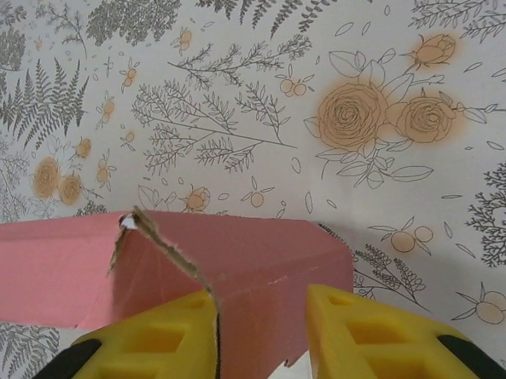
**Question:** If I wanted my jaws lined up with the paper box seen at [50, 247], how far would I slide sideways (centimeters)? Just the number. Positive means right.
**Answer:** -5.2

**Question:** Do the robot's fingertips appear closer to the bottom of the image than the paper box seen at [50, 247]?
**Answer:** yes

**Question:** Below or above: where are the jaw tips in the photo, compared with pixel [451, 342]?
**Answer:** above

